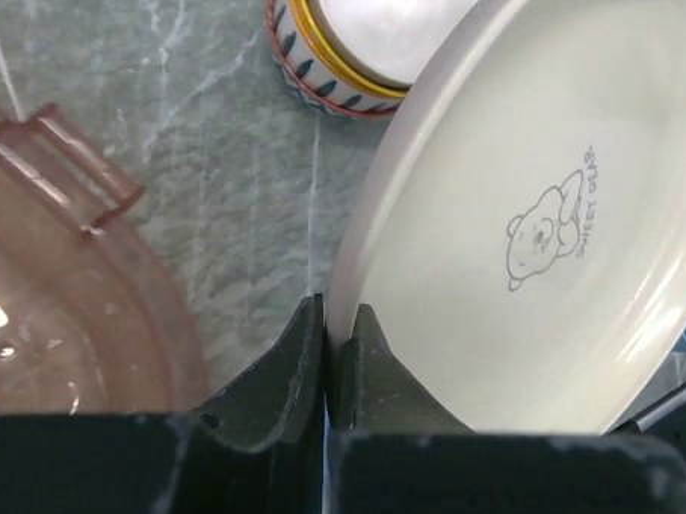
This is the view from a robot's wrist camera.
how much further back is point [15, 238] compared to the cream plate located at [580, 182]
Roughly is fine. Answer in a sentence. Compared with the cream plate located at [580, 182], point [15, 238] is farther from the lens by 15 cm.
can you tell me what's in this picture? a dark gripper is at the rim of a cream dish with a bear drawing, above a grey-green marbled surface with a see-through pinkish plastic container and a small patterned dish with a yellow rim.
Estimate the camera's range to the pinkish plastic bin located at [23, 289]. Roughly is fine. Answer in a sentence. From the viewpoint of this photo, the pinkish plastic bin located at [23, 289] is 33 cm away.
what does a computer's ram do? it temporarily holds the data and programs the computer is using so they can be reached quickly.
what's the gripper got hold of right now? it's gripping the rim of a cream plate or shallow bowl with a little bear drawn on it.
